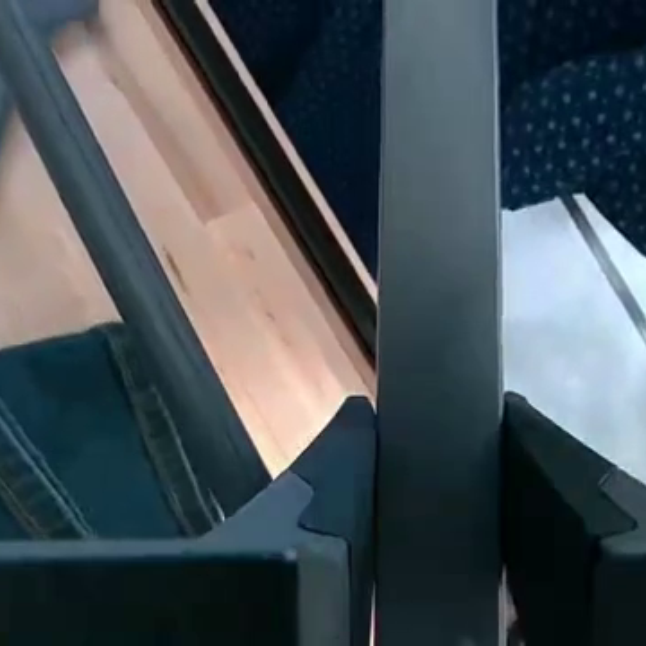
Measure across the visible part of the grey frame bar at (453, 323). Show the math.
Real span ≈ 1.9 cm
Edge pixels: (379, 323), (499, 323)
Apparent span = 499 - 379 = 120 px
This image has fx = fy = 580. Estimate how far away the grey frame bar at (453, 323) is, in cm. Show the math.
Distance from the camera = focal length * real span / apparent span = 580 * 1.9 / 120 = 9.2 cm
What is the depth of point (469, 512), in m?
0.09
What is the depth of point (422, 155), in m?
0.10
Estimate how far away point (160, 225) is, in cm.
37.7
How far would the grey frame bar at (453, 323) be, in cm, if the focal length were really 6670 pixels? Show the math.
Distance from the camera = focal length * real span / apparent span = 6670 * 1.9 / 120 = 105.6 cm
